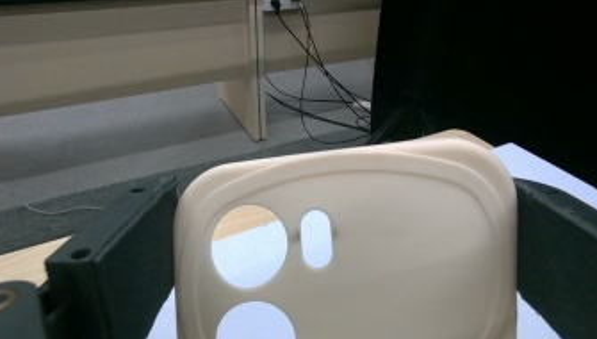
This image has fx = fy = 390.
farther from lens, the point at <207, 297> or the point at <314, 90> ... the point at <314, 90>
the point at <562, 143> depth estimate ... 1.02 m
the cream phone case at <375, 250> camera depth ... 0.09 m
the point at <179, 33> depth (from camera) ... 1.48 m
